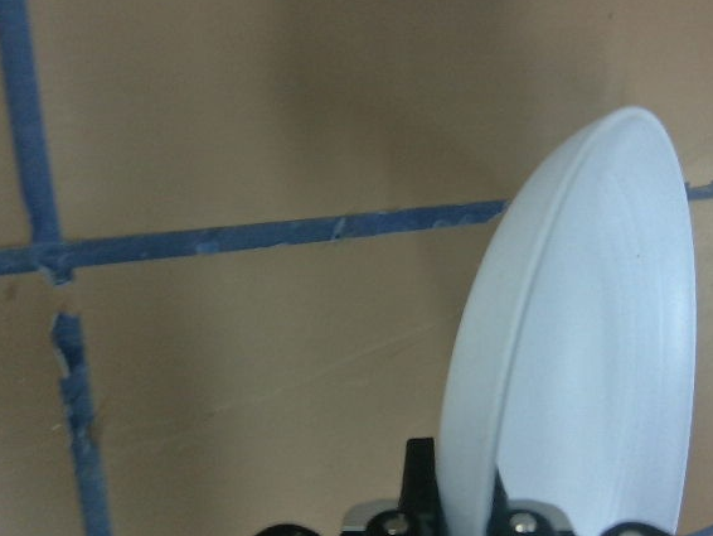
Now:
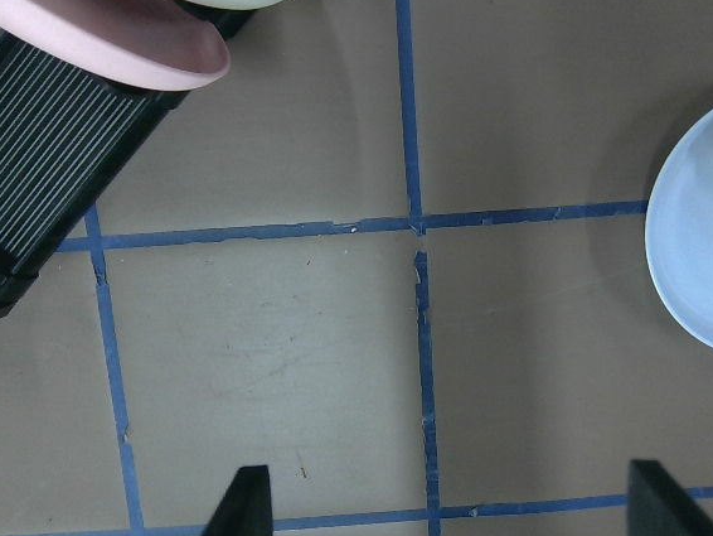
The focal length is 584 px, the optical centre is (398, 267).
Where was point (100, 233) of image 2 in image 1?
out of view
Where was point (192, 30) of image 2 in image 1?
out of view
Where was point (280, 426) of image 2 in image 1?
out of view
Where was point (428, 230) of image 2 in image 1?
[80, 270]
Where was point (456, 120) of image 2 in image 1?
[126, 40]
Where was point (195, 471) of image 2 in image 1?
out of view
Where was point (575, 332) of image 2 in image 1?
[370, 424]
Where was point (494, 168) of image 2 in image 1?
[217, 146]
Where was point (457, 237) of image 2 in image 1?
[147, 283]
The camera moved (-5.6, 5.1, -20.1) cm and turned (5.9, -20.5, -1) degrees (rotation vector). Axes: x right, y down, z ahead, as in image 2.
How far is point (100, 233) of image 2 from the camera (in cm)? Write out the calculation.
Match in image 1: out of view, so can't triangulate
Depth ≈ 42.9 cm
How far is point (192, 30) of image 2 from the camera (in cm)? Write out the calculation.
Match in image 1: out of view, so can't triangulate
Depth ≈ 36.1 cm
